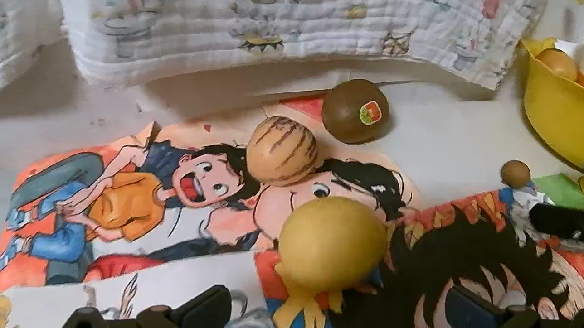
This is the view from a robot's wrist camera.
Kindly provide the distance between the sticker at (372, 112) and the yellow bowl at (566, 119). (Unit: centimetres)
20.8 centimetres
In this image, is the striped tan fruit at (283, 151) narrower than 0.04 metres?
no
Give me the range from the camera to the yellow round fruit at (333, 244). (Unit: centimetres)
17.4 centimetres
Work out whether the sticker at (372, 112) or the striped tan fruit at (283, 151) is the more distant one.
the sticker
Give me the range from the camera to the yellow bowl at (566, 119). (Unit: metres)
0.281 metres
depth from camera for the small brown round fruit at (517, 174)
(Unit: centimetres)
27.4 centimetres
